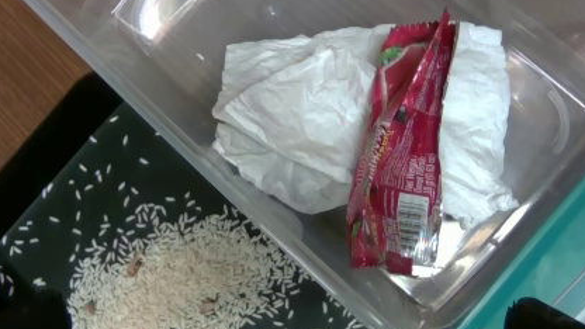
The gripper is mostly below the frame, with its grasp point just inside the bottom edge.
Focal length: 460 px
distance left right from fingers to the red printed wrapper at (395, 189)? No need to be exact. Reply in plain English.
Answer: Approximately 56 millimeters right.
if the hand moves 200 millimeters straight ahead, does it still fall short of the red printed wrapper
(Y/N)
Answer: N
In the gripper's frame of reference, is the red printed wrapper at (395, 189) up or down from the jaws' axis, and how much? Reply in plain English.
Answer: Move the gripper 49 millimeters down.
